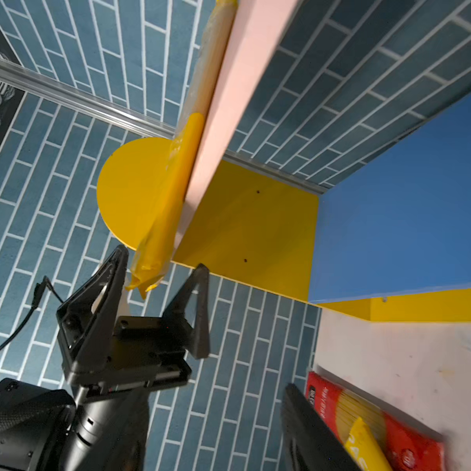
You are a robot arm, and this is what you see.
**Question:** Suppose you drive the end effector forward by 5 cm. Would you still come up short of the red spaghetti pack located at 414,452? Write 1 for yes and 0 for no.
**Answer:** 1

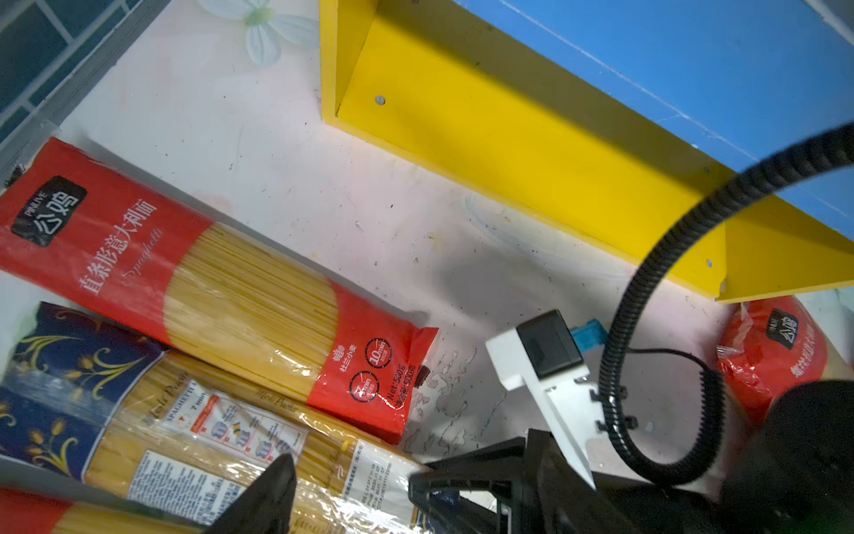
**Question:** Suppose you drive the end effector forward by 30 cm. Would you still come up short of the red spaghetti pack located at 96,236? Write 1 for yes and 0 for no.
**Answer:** 0

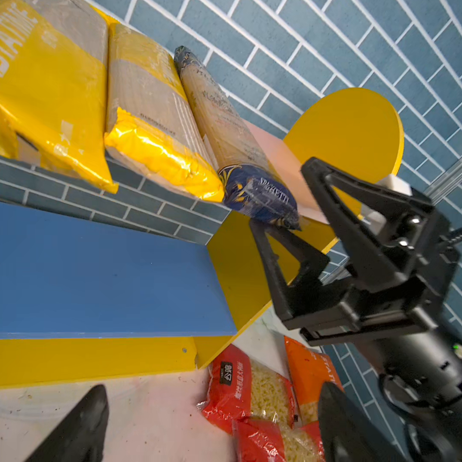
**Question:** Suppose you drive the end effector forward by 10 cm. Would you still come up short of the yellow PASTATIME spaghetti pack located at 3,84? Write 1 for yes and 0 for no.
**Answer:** 0

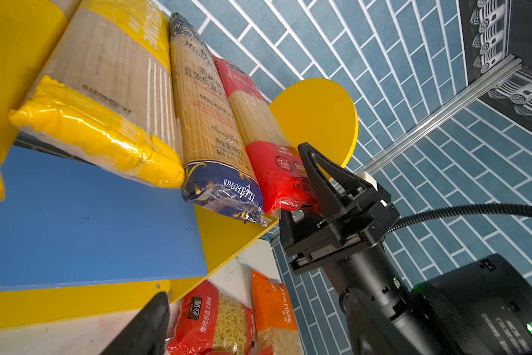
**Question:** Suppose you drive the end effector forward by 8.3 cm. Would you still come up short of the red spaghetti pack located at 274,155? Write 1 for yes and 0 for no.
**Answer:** 1

